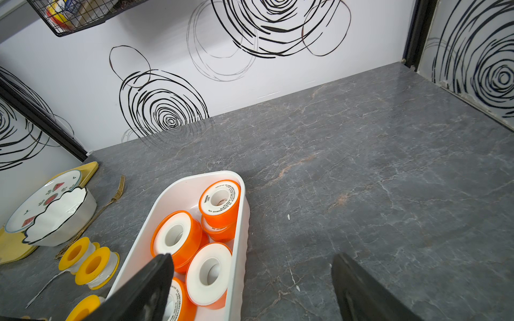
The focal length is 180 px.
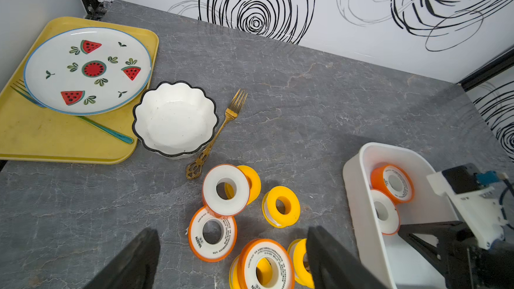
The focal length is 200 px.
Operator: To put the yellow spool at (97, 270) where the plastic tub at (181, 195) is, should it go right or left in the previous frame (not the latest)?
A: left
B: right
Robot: B
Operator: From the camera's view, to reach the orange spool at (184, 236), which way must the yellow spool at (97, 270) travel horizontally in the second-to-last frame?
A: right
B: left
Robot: A
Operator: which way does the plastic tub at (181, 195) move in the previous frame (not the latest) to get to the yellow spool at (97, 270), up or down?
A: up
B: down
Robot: B
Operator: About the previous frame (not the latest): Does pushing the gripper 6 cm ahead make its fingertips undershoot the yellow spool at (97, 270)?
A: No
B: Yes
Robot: B
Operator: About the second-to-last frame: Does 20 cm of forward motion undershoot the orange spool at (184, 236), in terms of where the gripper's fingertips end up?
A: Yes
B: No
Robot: B
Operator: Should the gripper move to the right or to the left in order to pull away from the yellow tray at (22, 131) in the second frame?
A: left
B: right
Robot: B
